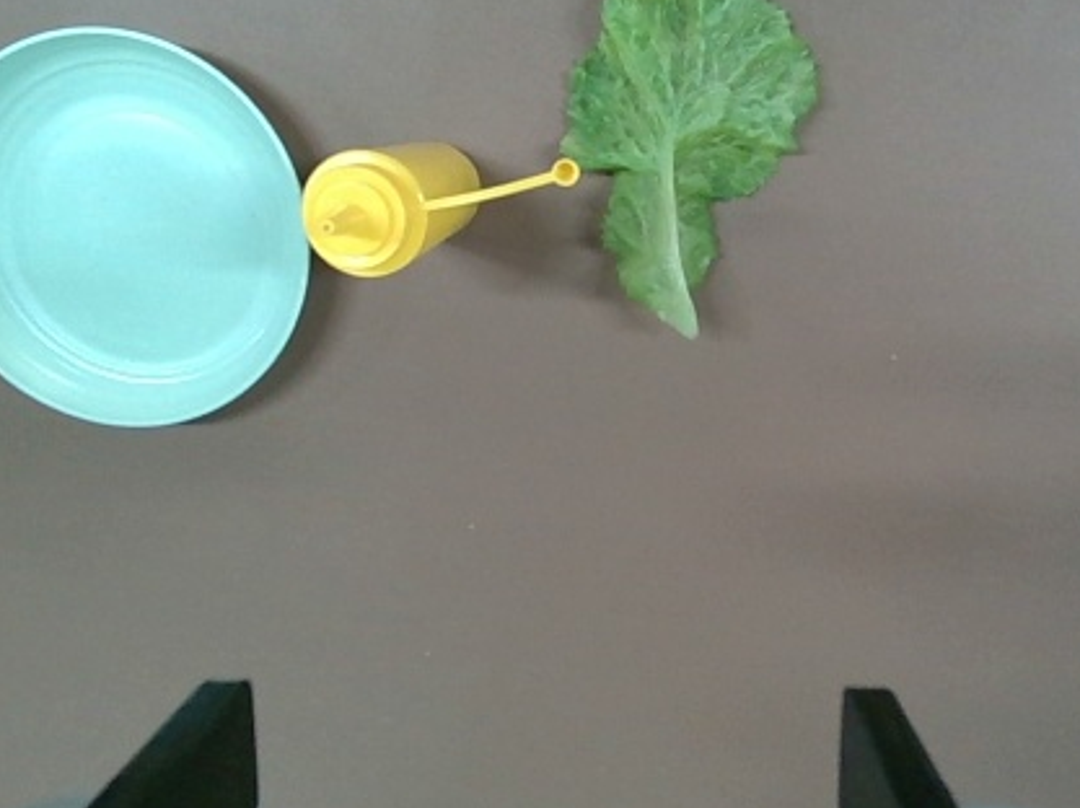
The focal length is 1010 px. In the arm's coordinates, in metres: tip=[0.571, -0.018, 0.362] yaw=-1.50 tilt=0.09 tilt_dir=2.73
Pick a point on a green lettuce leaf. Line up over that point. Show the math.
Green lettuce leaf: pixel (695, 89)
Going straight down, the gripper lands at: (625, 322)
Gap right in the picture ≈ 0.034 m
Gap up in the picture ≈ 0.116 m
Picture right, in the arm's axes = (cos(yaw), sin(yaw)) = (cos(-1.50), sin(-1.50)) = (0.071, -0.997)
Picture up, in the arm's axes = (-sin(yaw), cos(yaw)) = (0.997, 0.071)
Move = gap right × picture right + gap up × picture up = 0.034 × (0.071, -0.997) + 0.116 × (0.997, 0.071) = (0.118, -0.026) m
Target = tip + move = (0.571, -0.018) + (0.118, -0.026) = (0.689, -0.044) m
Distance to move = √(0.118² + (-0.026)²) = 0.121 m
Lined up before the move (within 0.02 m)? 0.121 ≥ 0.02, so no
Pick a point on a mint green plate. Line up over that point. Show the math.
Mint green plate: pixel (117, 257)
Going straight down, the gripper lands at: (625, 322)
Gap right in the picture ≈ -0.263 m
Gap up in the picture ≈ 0.036 m
Picture right, in the arm's axes = (cos(yaw), sin(yaw)) = (cos(-1.50), sin(-1.50)) = (0.071, -0.997)
Picture up, in the arm's axes = (-sin(yaw), cos(yaw)) = (0.997, 0.071)
Move = gap right × picture right + gap up × picture up = -0.263 × (0.071, -0.997) + 0.036 × (0.997, 0.071) = (0.017, 0.265) m
Target = tip + move = (0.571, -0.018) + (0.017, 0.265) = (0.588, 0.247) m
Distance to move = √(0.017² + 0.265²) = 0.266 m
Lined up before the move (within 0.02 m)? 0.266 ≥ 0.02, so no
